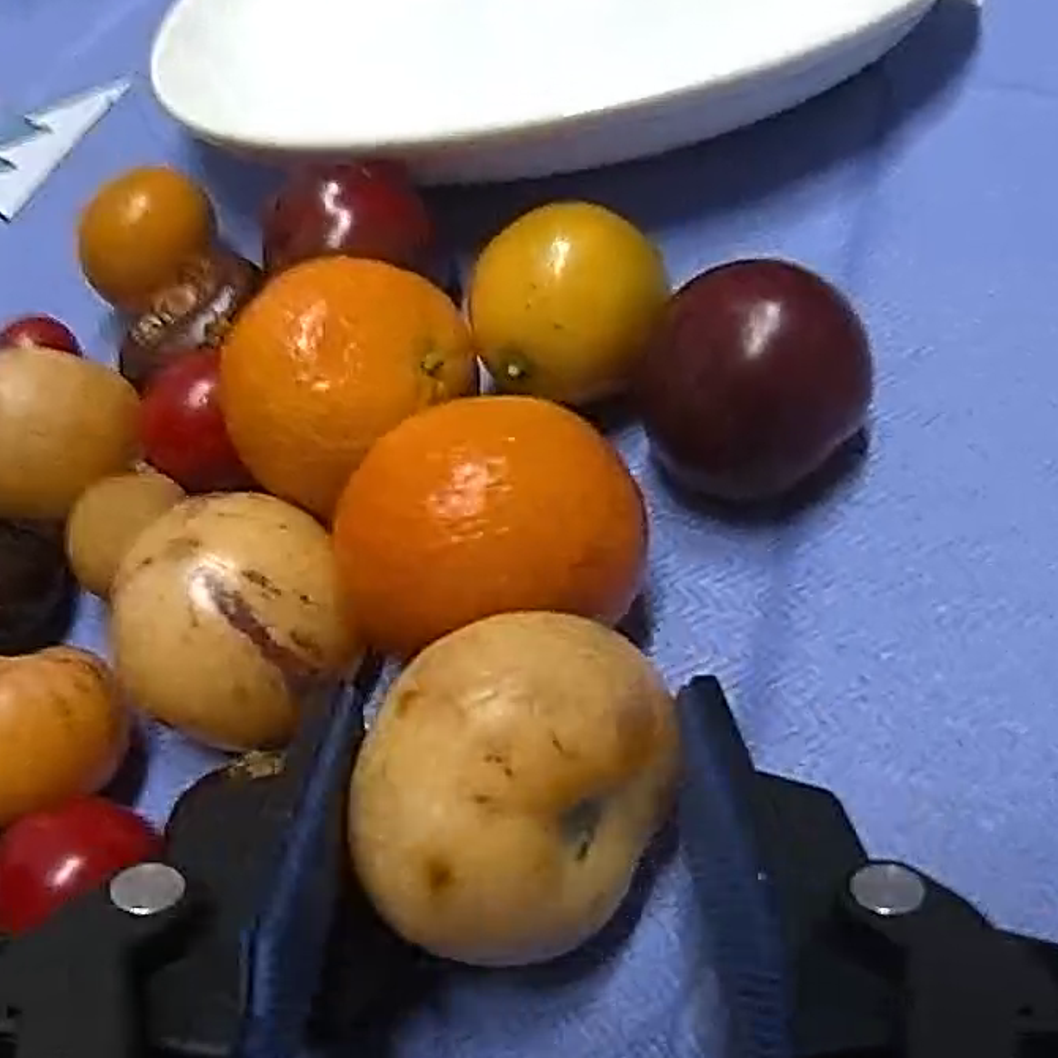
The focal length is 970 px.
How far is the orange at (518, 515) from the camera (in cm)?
14.0
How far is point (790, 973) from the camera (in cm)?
7.1
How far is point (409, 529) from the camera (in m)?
0.134
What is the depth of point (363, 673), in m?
0.158
